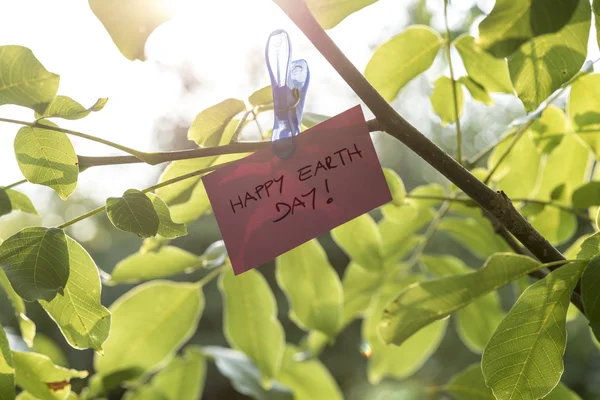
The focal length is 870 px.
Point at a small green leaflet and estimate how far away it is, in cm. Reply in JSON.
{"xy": [448, 295], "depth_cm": 51.3}
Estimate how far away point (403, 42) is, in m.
0.605
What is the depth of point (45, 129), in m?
0.460
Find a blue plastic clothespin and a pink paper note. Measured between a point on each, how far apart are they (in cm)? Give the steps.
Blue plastic clothespin: pixel (286, 92), depth ~ 47.9 cm
Pink paper note: pixel (296, 190), depth ~ 48.0 cm
Difference in the image plane ~ 5.4 cm
Depth difference = 48.0 - 47.9 = 0.1 cm
Distance = sqrt(difference in the image plane**2 + depth difference**2) = sqrt(5.4**2 + 0.1**2) = 5.4 cm
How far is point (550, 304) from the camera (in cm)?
46.4
